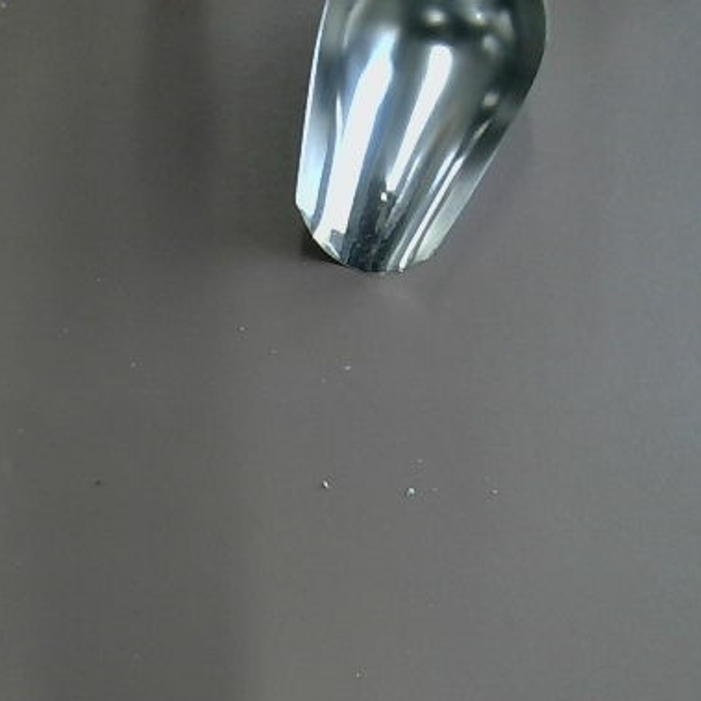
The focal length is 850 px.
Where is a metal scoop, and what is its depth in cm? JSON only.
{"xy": [420, 82], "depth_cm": 38.2}
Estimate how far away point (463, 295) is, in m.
0.400
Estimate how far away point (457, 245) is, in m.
0.402
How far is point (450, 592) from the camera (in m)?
0.391
